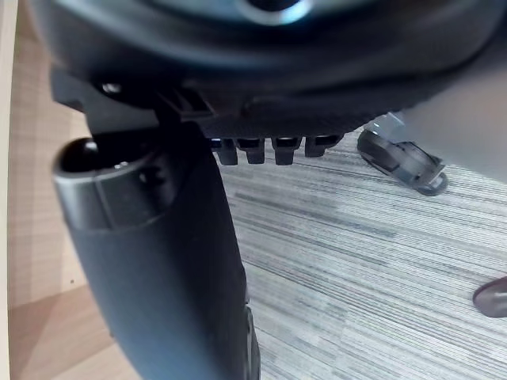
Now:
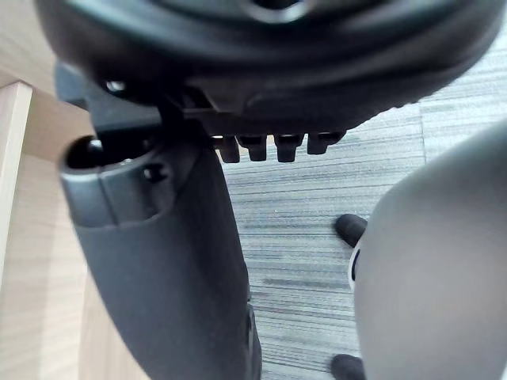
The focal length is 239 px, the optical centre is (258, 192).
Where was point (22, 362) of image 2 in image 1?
[49, 218]
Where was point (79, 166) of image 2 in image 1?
on the gripper
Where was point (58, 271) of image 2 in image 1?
hidden
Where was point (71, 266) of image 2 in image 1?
hidden
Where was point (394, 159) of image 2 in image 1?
hidden
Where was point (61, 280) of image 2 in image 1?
hidden
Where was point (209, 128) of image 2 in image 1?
on the gripper
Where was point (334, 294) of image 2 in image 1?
[286, 214]
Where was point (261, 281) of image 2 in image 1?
[232, 194]
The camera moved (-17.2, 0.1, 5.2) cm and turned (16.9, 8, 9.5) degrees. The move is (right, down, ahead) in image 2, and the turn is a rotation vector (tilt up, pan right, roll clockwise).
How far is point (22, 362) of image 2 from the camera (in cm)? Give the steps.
Match in image 1: (49, 218)
Lens distortion: too large to triangulate
Depth by eye ≈ 55.6 cm
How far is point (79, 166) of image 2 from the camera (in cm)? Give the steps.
Match in image 1: it moves with the camera, so can't triangulate
Depth by eye ≈ 5.1 cm
